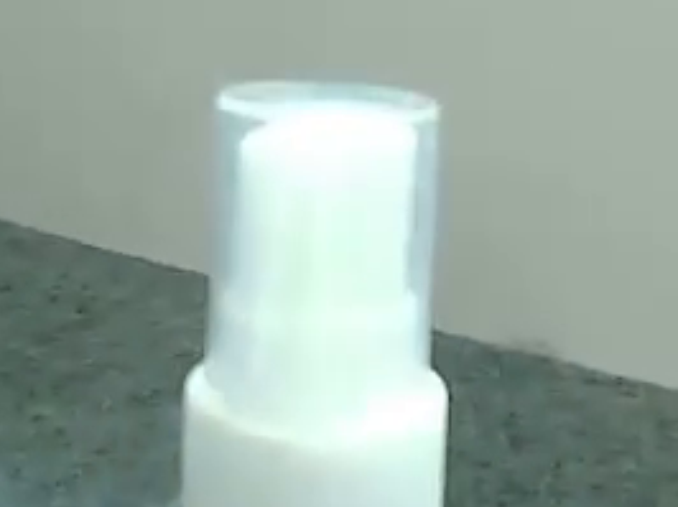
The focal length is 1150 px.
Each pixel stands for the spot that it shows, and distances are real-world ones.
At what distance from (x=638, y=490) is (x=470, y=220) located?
0.087 m

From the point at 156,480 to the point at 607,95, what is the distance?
0.483 feet

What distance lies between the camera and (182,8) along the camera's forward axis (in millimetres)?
333

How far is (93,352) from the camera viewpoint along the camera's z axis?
13.22 inches

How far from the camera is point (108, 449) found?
29.9 cm

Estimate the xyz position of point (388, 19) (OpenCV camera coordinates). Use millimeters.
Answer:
(13, -61, 302)

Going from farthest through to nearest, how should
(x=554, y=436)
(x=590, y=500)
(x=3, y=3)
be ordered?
1. (x=3, y=3)
2. (x=554, y=436)
3. (x=590, y=500)

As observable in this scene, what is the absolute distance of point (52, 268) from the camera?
37.7cm

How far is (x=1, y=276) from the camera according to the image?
37.5cm

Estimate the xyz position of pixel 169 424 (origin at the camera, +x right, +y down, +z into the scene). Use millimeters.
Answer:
(-45, 45, 307)

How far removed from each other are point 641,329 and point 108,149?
0.581 ft

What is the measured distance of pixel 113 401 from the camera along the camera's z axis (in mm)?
316

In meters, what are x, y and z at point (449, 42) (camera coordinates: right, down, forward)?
(0.029, -0.055, 0.296)

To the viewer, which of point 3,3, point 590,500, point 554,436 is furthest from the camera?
point 3,3

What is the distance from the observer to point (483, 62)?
294 millimetres

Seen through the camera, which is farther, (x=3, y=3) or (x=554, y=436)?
(x=3, y=3)

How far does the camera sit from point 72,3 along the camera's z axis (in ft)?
1.155

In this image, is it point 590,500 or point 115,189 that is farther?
point 115,189

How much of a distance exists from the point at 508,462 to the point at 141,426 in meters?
0.097

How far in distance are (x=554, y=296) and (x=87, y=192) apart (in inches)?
6.38

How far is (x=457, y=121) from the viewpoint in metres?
0.305

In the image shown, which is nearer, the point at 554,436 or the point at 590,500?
the point at 590,500

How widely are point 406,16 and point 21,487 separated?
154mm
